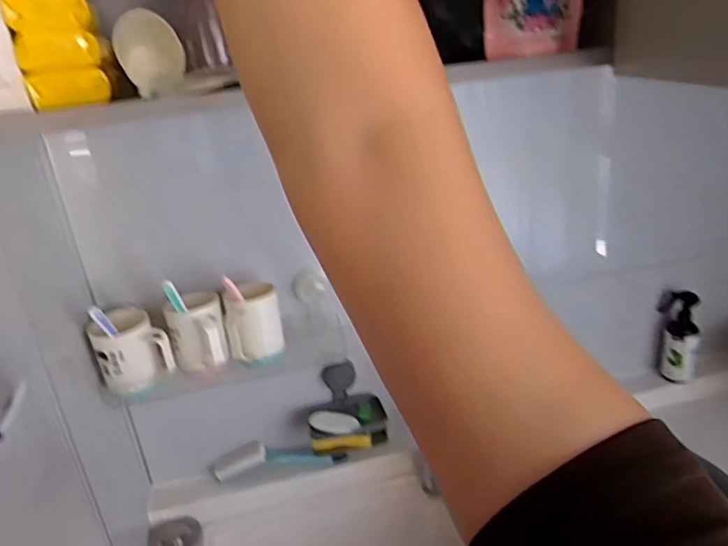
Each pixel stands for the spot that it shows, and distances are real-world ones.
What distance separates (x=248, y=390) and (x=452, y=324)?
0.830m

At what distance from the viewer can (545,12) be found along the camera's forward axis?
52.5 cm

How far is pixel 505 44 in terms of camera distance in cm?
52.6

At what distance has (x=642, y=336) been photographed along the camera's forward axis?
1033 millimetres

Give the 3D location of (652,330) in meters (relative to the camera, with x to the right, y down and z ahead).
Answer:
(0.540, 0.108, 1.022)

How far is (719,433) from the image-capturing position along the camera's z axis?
102.6 centimetres

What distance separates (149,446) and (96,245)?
372 millimetres

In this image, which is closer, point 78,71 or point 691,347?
point 78,71

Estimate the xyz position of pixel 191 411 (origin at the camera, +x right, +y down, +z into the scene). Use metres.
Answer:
(-0.308, 0.248, 0.976)

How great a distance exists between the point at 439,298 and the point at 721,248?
3.948 ft

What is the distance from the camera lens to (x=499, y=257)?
0.766ft

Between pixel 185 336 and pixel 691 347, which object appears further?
pixel 691 347

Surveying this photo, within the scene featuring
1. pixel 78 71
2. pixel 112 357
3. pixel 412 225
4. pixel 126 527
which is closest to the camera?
pixel 412 225

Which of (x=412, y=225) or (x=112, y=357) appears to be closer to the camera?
(x=412, y=225)

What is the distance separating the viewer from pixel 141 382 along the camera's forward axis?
782 millimetres

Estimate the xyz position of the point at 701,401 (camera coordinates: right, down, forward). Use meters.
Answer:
(0.638, 0.243, 1.031)

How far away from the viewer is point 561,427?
0.660ft

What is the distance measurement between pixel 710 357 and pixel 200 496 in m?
0.958

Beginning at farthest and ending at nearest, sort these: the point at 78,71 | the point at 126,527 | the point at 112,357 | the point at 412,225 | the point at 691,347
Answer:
the point at 691,347 > the point at 126,527 > the point at 112,357 > the point at 78,71 > the point at 412,225

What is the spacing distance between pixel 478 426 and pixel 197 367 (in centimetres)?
67.4

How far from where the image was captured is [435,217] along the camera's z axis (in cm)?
22.2

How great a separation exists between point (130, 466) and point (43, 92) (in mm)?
670

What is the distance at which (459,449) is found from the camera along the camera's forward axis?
0.694 feet
